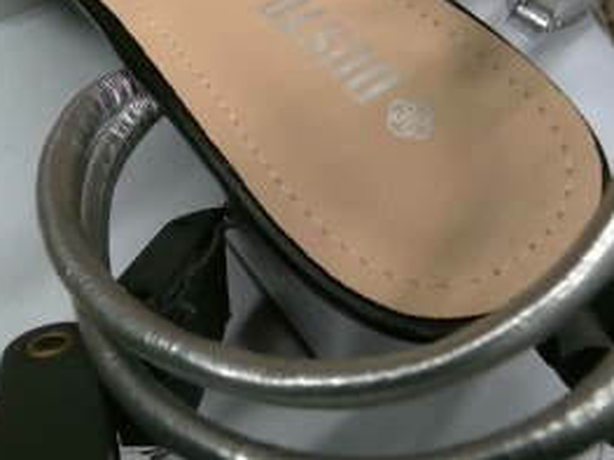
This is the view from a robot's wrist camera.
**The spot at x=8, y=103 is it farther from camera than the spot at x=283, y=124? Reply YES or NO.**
YES.

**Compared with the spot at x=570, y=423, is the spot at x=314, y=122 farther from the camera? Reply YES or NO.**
YES.

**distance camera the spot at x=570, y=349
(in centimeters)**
About 6.6 cm.

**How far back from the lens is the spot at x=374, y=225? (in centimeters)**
About 7.4 cm.

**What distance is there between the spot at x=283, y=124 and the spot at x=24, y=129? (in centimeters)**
About 8.9 cm.

